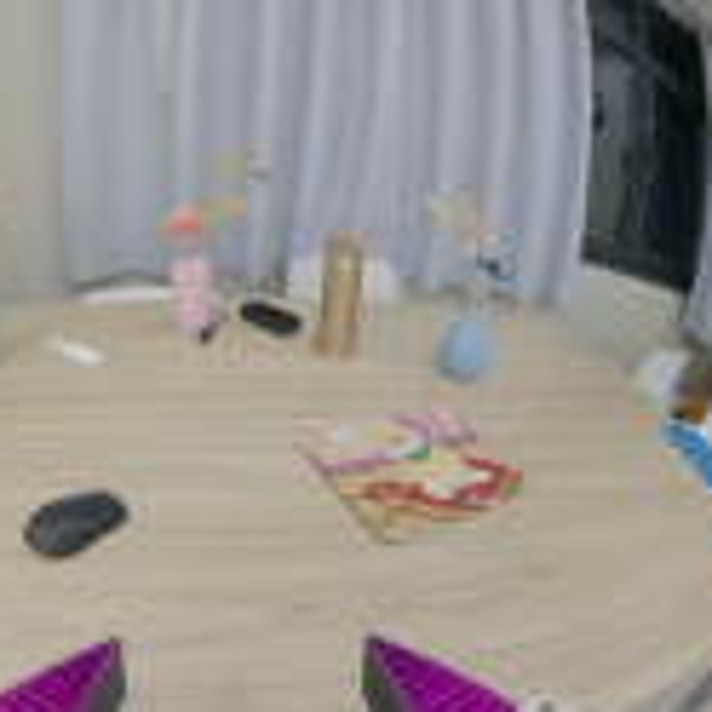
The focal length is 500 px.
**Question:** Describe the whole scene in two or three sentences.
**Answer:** A light wooden table holds a dark computer mouse, a colourful printed mat, a tall gold-brown cylinder, two small vases with flowers and a few small items. Behind it are white chairs, a pale curtain and a dark window. Two purple-and-grey gripper fingers show at the bottom edge.

**Question:** What's the distance to the dark mouse at (77, 525) from the camera position?
**Answer:** 39.2 cm

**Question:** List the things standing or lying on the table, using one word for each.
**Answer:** Mouse, mat, vases, flowers, bottle, pen, case, stick

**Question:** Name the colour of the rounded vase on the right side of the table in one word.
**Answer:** Blue

**Question:** ok so the long light wooden table at (180, 594) and the brown jar at (341, 301), which one is further away from the camera in this shot
**Answer:** The brown jar

**Question:** Find the depth of the spot at (2, 686).
**Answer:** 24.8 cm

